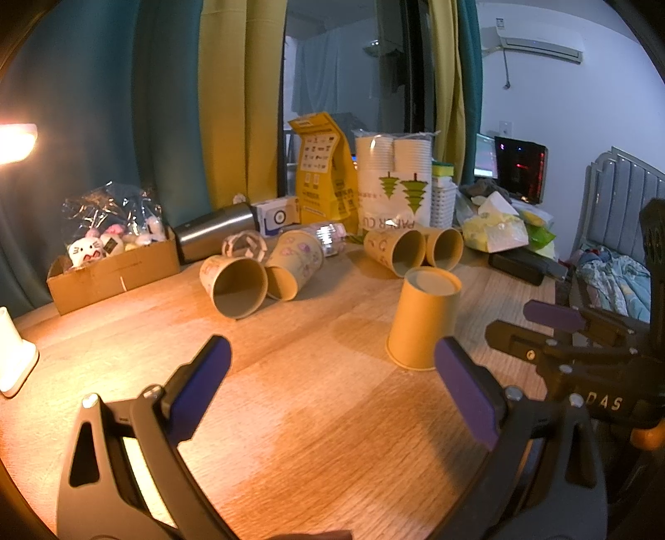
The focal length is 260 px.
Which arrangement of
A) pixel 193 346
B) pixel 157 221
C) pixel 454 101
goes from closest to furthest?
1. pixel 193 346
2. pixel 157 221
3. pixel 454 101

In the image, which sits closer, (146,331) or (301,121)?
(146,331)

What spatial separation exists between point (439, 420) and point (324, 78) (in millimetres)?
1700

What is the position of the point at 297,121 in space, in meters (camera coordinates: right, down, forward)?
(-0.066, -0.299, 0.448)

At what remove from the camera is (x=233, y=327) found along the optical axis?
0.269m

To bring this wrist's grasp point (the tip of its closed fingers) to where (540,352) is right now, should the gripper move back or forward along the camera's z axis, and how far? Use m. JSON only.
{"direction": "back", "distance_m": 0.035}

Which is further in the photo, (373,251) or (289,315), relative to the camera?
(373,251)

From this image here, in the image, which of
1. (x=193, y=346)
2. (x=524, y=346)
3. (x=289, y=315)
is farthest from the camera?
(x=289, y=315)

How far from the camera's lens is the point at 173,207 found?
15.88 inches

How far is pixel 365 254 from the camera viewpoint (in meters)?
0.453

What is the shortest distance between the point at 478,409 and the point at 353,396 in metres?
0.140

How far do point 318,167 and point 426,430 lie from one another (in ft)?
1.546

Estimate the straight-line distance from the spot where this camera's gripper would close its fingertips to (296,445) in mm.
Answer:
94

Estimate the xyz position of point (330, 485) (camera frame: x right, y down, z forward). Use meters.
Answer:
(0.000, 0.138, 0.119)

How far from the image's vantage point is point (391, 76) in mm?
1058

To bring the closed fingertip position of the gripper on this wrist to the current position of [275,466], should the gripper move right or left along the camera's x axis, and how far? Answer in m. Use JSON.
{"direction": "left", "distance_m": 0.036}

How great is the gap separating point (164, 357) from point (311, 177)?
1.401ft

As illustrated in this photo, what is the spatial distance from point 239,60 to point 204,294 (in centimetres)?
42.3

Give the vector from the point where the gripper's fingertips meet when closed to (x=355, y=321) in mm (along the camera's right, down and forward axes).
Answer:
(29, 23, 152)

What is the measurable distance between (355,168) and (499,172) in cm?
166.4

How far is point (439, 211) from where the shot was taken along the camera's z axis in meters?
0.472

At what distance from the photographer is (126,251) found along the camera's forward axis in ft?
0.999

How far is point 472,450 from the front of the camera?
0.130m

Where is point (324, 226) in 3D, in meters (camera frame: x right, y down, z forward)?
(-0.009, -0.072, 0.415)

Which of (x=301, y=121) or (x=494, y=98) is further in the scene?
(x=494, y=98)

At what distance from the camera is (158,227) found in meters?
0.383

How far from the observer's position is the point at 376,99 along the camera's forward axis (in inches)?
46.10
